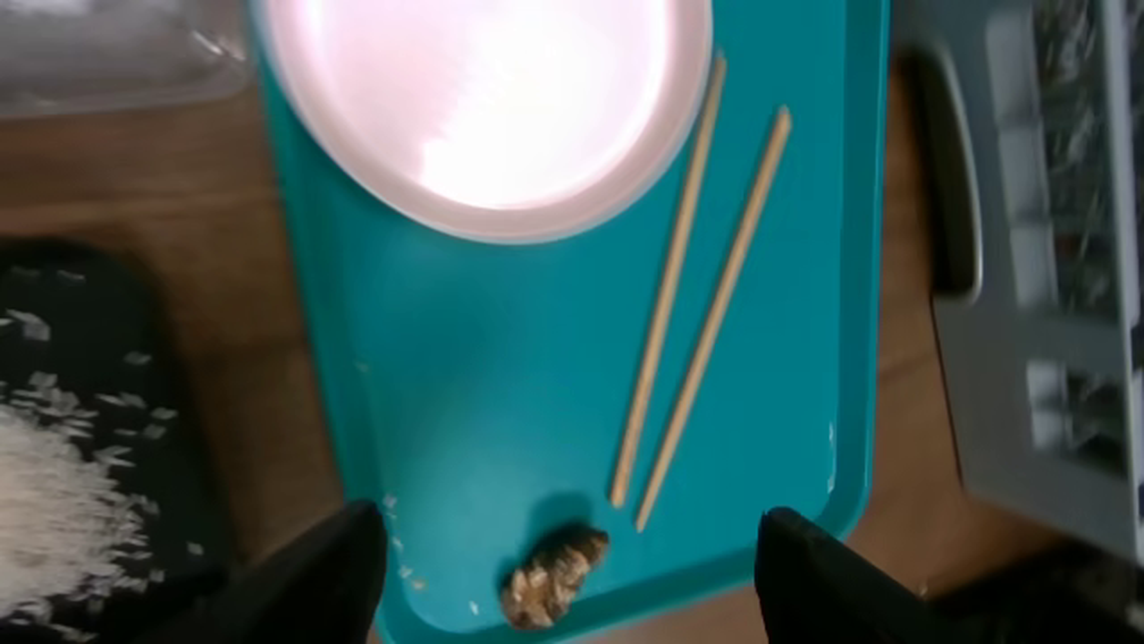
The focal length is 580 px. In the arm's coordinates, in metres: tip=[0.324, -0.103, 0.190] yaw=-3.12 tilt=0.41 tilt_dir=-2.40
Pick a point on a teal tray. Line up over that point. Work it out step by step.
Teal tray: at (478, 338)
Spot straight below the gripper: (445, 320)
Gap right in the image ≈ 0.016 m
Gap up in the image ≈ -0.009 m
Image right, in the arm's axes = (cos(yaw), sin(yaw)) = (cos(-3.12), sin(-3.12)) = (-1.000, -0.022)
Image up, in the arm's axes = (-sin(yaw), cos(yaw)) = (0.022, -1.000)
Move = gap right · image right + gap up · image up = 0.016 · (-1.000, -0.022) + (-0.009) · (0.022, -1.000) = (-0.016, 0.009) m
Target = tip + move = (0.324, -0.103) + (-0.016, 0.009) = (0.308, -0.094) m
Distance to move = √((-0.016)² + 0.009²) = 0.018 m
Lined up already (within 0.02 m)? 0.018 < 0.02, so yes
